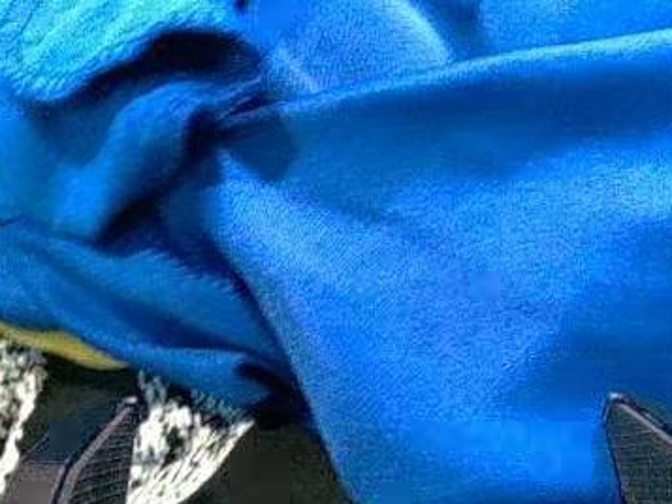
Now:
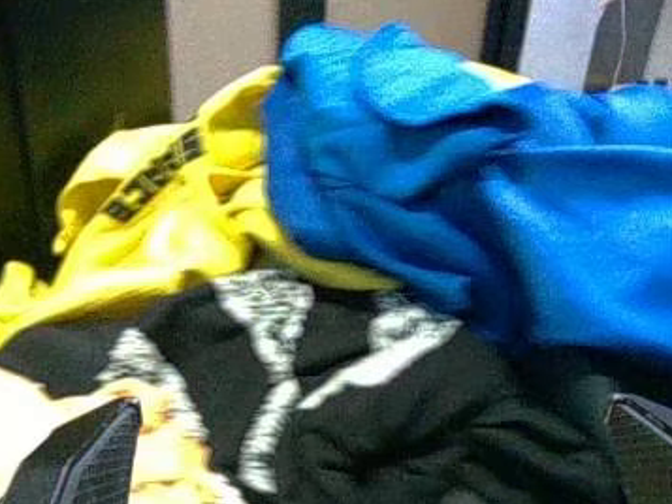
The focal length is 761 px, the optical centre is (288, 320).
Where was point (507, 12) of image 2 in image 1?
out of view
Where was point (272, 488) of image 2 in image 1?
out of view
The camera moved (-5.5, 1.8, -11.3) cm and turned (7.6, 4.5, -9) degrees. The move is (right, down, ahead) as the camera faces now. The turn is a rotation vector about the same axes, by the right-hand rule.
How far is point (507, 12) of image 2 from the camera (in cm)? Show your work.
Match in image 1: out of view, so can't triangulate
Depth ≈ 91.7 cm
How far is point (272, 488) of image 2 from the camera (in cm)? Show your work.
Match in image 1: out of view, so can't triangulate
Depth ≈ 24.4 cm
